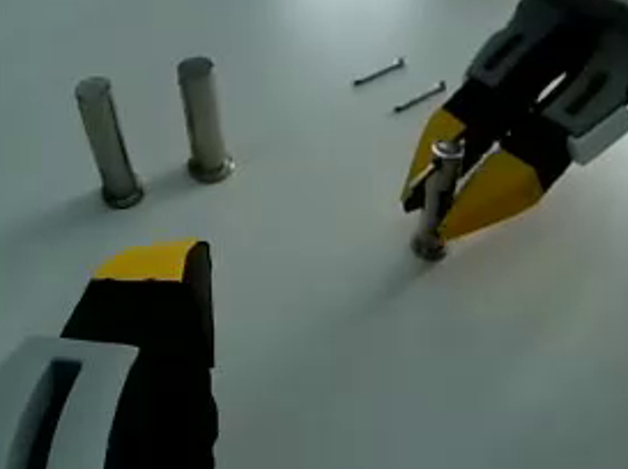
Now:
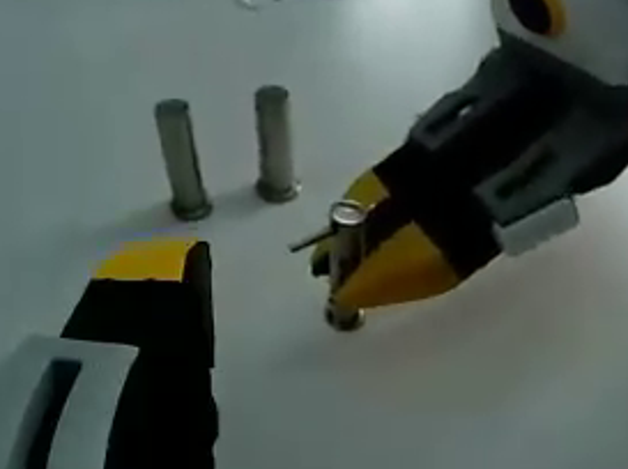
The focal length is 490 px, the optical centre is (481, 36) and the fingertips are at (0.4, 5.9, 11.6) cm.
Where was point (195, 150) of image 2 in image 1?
[119, 132]
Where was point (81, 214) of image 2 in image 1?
[15, 211]
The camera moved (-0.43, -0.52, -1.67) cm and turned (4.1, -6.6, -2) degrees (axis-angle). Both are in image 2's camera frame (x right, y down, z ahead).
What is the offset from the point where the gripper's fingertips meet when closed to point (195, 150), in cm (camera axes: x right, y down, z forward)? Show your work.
Match in image 1: (119, 132)
Lens distortion: too large to triangulate
Estimated depth ≈ 21.4 cm
Right of the camera ≈ -14.6 cm
Down from the camera ≈ 5.8 cm
From the fingertips = (right, down, depth) − fingertips = (-14.6, 5.8, 21.4) − (0.4, 5.9, 11.6) = (-15.0, -0.1, 9.8) cm
Between the fingers? no
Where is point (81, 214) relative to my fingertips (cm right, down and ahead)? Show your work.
Match in image 1: (15, 211)
Lens distortion: too large to triangulate
Estimated depth ≈ 18.8 cm
Right of the camera ≈ -22.0 cm
Down from the camera ≈ 9.8 cm
From the fingertips = (right, down, depth) − fingertips = (-22.0, 9.8, 18.8) − (0.4, 5.9, 11.6) = (-22.4, 3.9, 7.2) cm
Between the fingers? no
